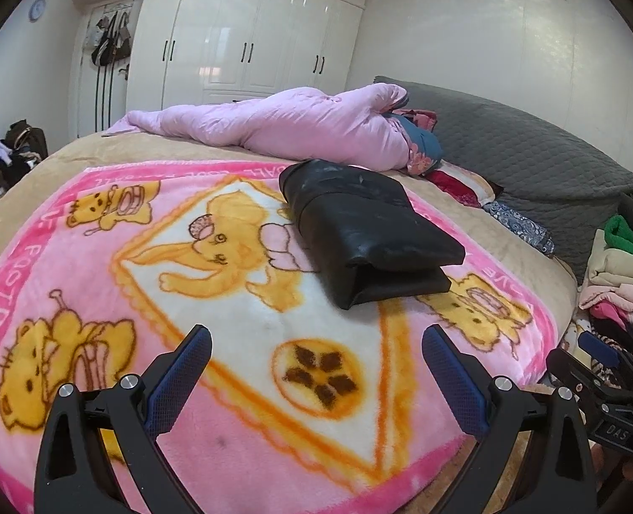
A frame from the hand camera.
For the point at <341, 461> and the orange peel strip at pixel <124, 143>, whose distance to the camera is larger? Orange peel strip not found.
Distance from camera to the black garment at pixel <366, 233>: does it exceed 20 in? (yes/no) No.
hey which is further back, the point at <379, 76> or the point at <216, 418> point at <379, 76>
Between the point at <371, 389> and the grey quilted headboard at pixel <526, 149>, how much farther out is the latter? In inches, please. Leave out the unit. 27.6
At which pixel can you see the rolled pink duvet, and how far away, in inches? <298, 120>, 32.2 in
